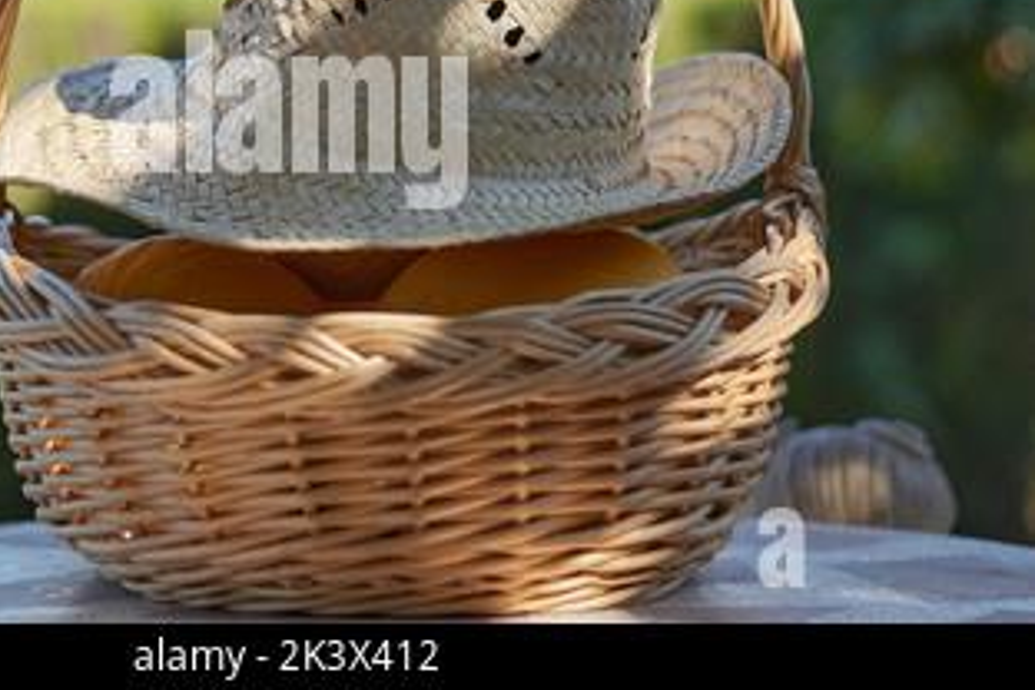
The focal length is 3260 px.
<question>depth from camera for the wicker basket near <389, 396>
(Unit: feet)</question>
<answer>4.1 ft</answer>
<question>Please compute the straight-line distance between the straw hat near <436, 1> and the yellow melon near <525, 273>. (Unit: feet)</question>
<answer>0.4 ft</answer>
